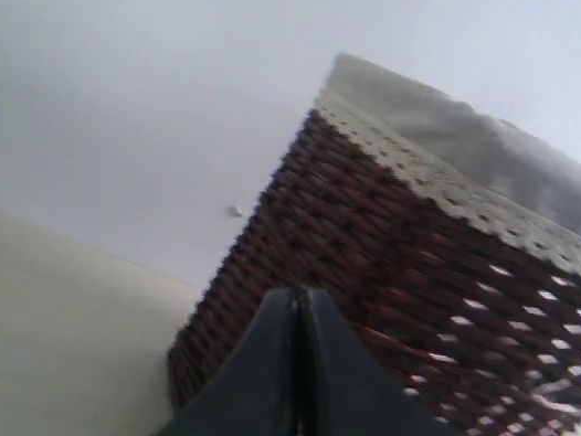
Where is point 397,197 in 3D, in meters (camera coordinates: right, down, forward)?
(0.072, -0.014, 0.365)

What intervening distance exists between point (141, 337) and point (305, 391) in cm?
52.5

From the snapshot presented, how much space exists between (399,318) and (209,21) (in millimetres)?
413

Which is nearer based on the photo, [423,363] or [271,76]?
[423,363]

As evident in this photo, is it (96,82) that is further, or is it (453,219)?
(96,82)

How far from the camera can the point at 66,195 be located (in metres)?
0.680

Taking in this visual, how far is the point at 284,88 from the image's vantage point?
25.70 inches

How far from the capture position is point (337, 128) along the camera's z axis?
44.6cm

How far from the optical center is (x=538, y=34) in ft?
2.190

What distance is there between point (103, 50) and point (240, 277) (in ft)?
1.039

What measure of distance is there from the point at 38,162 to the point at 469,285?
526 mm

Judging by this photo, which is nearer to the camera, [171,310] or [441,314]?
[441,314]

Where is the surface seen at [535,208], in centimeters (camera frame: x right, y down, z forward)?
(16.0, -0.7, 35.6)

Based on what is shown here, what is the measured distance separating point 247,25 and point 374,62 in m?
0.160

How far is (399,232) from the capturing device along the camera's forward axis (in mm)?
362

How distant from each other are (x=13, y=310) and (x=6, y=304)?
1.2 centimetres

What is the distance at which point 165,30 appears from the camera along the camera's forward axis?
609 millimetres

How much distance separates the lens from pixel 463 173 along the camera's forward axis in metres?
0.344

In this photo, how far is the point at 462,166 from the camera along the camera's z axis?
13.48 inches

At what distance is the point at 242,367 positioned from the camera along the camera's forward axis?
85 mm

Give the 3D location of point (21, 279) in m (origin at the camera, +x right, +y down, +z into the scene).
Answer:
(-0.279, 0.063, 0.575)
